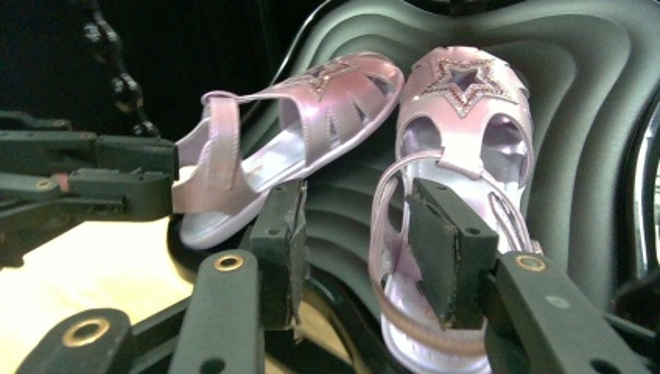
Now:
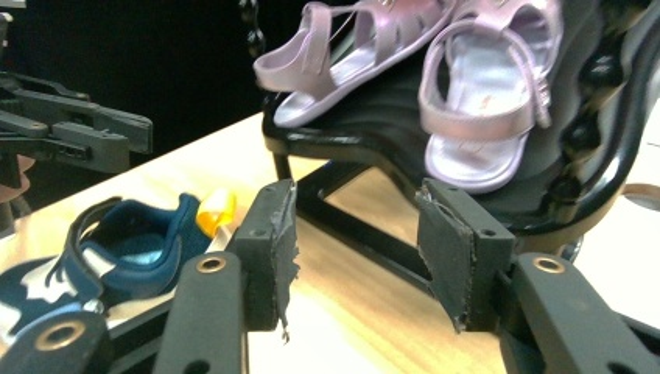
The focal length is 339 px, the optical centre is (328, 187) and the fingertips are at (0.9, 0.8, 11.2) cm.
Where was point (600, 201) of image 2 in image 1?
out of view
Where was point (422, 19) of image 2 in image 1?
[362, 106]
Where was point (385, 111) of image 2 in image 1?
[322, 222]
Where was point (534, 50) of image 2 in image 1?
[504, 156]
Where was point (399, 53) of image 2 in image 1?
[336, 150]
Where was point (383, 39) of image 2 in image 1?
[314, 134]
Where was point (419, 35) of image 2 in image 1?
[360, 126]
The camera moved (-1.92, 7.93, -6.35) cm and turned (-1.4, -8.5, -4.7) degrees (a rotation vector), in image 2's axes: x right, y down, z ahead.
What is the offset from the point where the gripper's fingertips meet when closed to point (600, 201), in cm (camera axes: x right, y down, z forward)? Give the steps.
In image 1: out of view, so can't triangulate
Depth by eye ≈ 16.8 cm
Right of the camera = (x - centre x) * depth / focal length = (600 - 328) * 16.8 / 339 = 13.5 cm
Down from the camera = (y - centre y) * depth / focal length = (201 - 187) * 16.8 / 339 = 0.7 cm
Offset = (right, down, depth) - fingertips = (13.5, 0.7, 16.8) - (0.9, 0.8, 11.2) = (12.6, -0.1, 5.6) cm
Would the fingertips close on that exact spot? no
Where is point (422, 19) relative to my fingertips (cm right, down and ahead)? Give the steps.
In image 1: (362, 106)
Lens distortion: small
With the camera's turn undone = (362, 106) rotated by (1.4, 8.5, 4.7) degrees = (421, 100)
Disparity in y = 100 - 19 = 81 px
Pixels from centre = 100 - 187 = -87 px
Depth = (focal length * move down - pixels from centre * move ahead) / disparity = (339 * 7.93 - (-87) * (-6.35)) / 81 = (2688.27 - 552.45) / 81 = 2135.82 / 81 = 26.4 cm
Right of the camera = (x - centre x) * depth / focal length = (422 - 328) * 26.4 / 339 = 7.3 cm
Down from the camera = (y - centre y) * depth / focal length = (19 - 187) * 26.4 / 339 = -13.1 cm
Offset = (right, down, depth) - fingertips = (7.3, -13.1, 26.4) - (0.9, 0.8, 11.2) = (6.4, -13.9, 15.2) cm
Would the fingertips close on that exact spot? no
